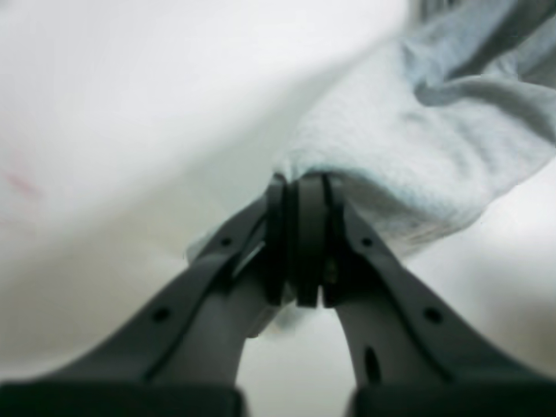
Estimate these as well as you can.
the spot at pixel x=273, y=19 depth value: 0.390 m
Euclidean distance the spot at pixel x=84, y=226 to the spot at pixel x=2, y=340: 0.112 m
est. distance the spot at pixel x=247, y=143 to the spot at pixel x=103, y=260: 0.179 m
depth to the spot at pixel x=123, y=371: 0.053 m
depth to the spot at pixel x=247, y=143: 0.340 m
